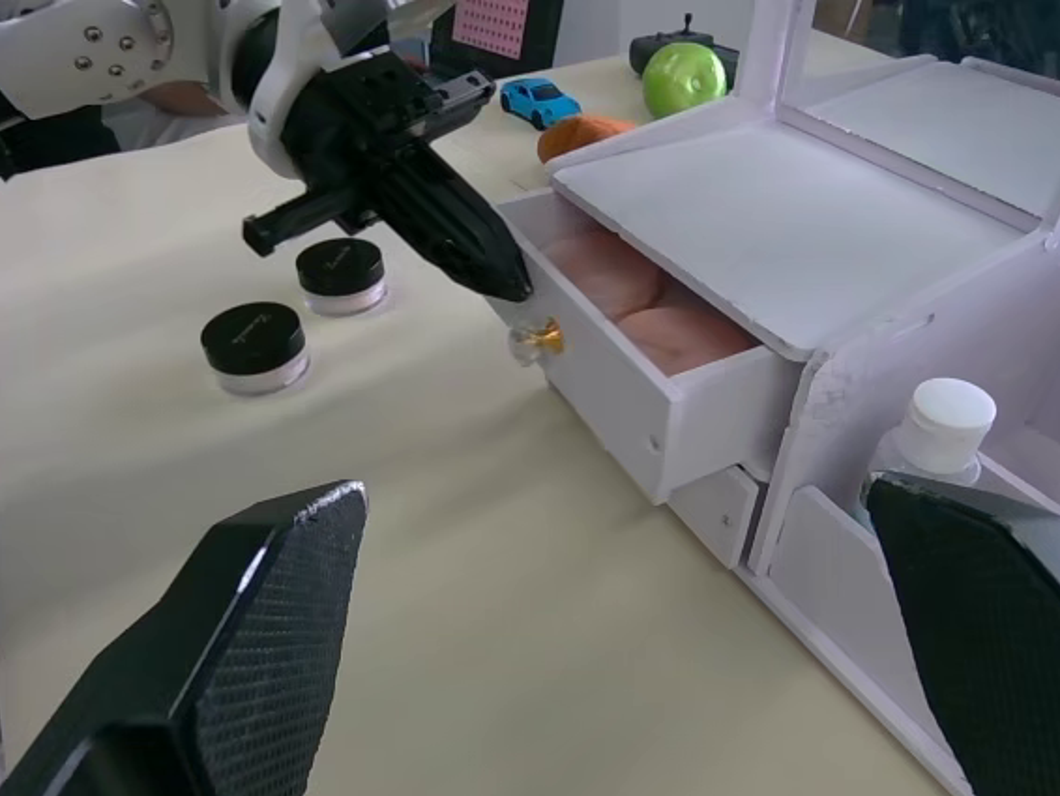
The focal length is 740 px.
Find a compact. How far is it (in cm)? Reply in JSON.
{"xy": [343, 276], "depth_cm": 44.3}
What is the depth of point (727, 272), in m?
0.255
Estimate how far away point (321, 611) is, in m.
0.084
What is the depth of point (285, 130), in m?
0.278
